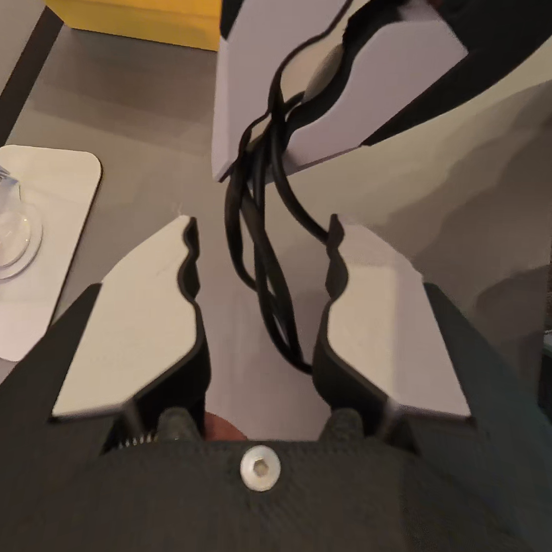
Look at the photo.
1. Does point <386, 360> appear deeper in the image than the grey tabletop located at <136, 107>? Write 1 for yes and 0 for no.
0
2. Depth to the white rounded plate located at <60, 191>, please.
roughly 33.7 cm
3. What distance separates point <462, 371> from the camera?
roughly 7.1 cm
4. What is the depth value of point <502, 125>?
roughly 26.7 cm
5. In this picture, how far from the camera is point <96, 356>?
roughly 7.1 cm
